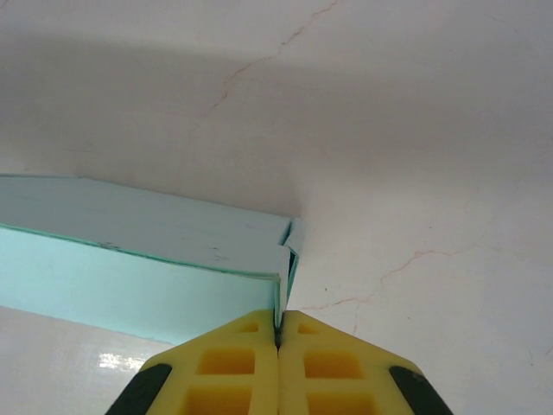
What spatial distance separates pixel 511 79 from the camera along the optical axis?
219mm

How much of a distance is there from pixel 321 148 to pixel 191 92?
3.73 inches

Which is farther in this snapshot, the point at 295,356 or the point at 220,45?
the point at 220,45

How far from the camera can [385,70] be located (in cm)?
22.2

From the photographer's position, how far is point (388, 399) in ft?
0.177

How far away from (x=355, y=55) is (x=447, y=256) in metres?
0.144

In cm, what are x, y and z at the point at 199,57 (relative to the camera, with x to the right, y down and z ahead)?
(-5.1, -10.0, 22.6)

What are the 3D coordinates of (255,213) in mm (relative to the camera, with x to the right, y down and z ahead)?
(-13, 4, 220)

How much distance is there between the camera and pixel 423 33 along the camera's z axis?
221 mm

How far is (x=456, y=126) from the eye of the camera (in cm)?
22.0

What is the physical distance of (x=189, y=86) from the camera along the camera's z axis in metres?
0.226

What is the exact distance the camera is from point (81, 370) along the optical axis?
0.739 ft

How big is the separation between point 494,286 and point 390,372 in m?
0.198

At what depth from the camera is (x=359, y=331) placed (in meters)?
0.219

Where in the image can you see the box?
(130, 259)

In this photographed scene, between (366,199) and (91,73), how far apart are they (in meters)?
0.204
